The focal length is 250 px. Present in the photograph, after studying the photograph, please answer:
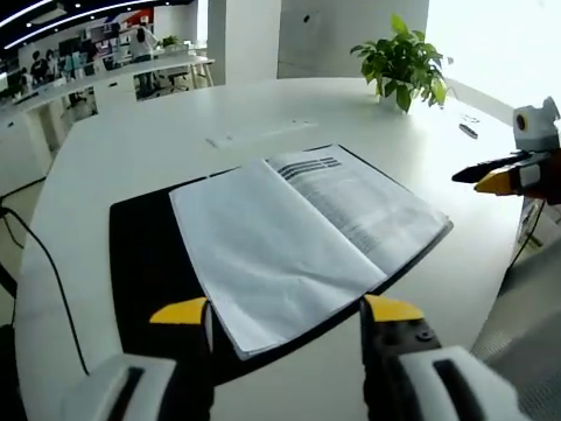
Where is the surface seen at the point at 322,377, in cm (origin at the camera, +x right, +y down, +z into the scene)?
(3.8, 15.7, 18.9)

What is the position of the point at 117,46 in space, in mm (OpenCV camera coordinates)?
(-3101, -2962, 3041)

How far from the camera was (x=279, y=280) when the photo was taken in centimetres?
26.7

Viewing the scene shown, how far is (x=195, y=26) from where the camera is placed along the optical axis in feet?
16.61

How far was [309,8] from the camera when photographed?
249.4 centimetres

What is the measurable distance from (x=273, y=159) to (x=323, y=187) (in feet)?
0.40

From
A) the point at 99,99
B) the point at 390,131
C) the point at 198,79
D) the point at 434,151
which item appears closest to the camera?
the point at 434,151

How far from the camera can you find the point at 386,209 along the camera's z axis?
14.07 inches

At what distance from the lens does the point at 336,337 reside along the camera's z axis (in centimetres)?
22.1

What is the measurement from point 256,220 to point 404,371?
0.29 metres

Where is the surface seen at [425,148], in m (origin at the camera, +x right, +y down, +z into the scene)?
(0.398, -0.163, 0.577)

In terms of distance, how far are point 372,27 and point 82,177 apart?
9.669 feet

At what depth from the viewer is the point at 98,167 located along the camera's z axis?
1.439ft

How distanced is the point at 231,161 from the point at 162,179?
5.45 inches

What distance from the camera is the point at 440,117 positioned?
878 millimetres

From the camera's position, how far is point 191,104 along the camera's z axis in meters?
0.77

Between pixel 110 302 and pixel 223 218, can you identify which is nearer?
pixel 110 302

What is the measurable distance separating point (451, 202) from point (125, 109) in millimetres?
1088

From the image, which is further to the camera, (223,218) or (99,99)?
(99,99)

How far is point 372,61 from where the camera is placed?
75.9 centimetres

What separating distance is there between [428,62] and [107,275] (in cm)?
107.1

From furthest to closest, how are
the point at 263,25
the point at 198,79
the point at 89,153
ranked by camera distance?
1. the point at 198,79
2. the point at 263,25
3. the point at 89,153
